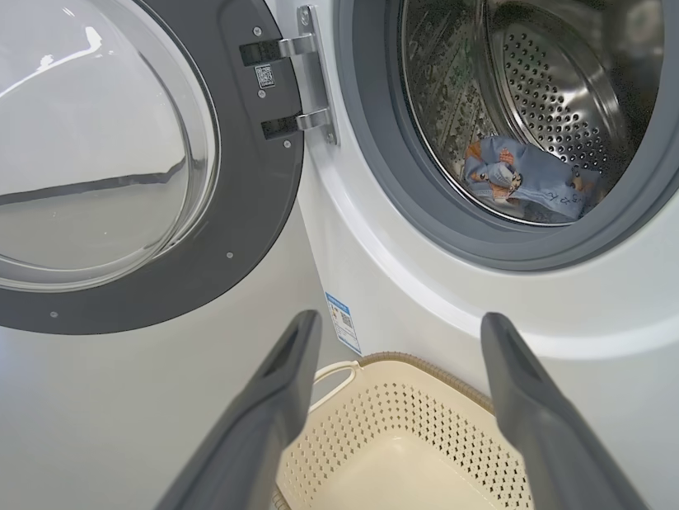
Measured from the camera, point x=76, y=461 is 24.1 inches away.
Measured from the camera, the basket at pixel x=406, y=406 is 20.4 inches away.
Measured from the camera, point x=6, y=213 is 15.4 inches away.
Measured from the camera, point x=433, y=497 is 18.6 inches away.
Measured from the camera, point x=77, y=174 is 15.4 inches away.
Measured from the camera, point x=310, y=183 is 20.8 inches away.
